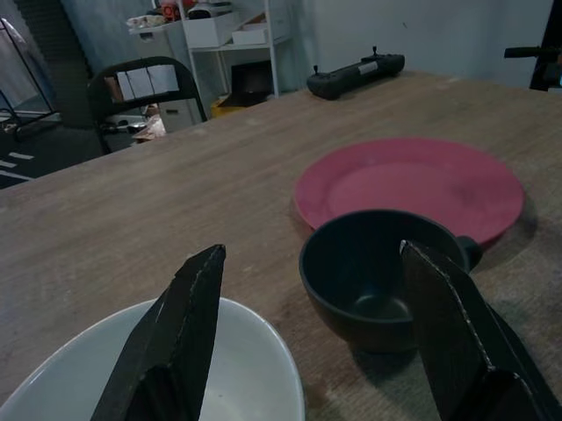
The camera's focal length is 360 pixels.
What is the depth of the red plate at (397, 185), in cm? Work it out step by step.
Real size: about 21.5 cm
Opposite edges: (301, 176), (523, 197)
Size in the image = sqrt((523 - 301)^2 + (197 - 176)^2) = 223 px
Depth = focal length * real size / size in the image = 360 * 21.5 / 223 = 34.7 cm
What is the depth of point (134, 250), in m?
0.364
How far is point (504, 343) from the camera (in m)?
0.067
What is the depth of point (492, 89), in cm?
60.2
